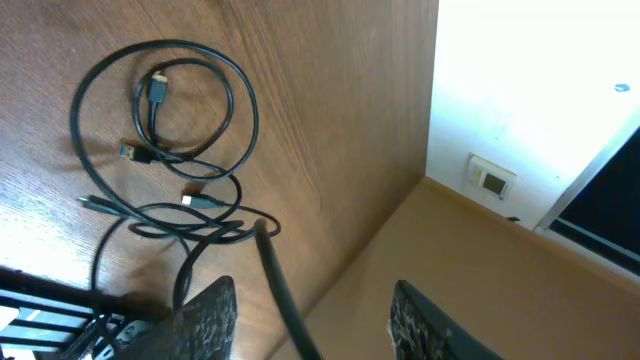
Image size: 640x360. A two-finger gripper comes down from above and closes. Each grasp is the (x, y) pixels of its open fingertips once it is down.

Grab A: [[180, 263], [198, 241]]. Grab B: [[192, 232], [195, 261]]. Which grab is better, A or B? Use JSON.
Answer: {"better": "B", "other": "too_narrow"}

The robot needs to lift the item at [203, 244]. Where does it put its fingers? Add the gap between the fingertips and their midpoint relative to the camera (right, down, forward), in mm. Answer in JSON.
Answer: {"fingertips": [[164, 268], [215, 236]], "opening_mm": 81, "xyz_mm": [-188, 103, 469]}

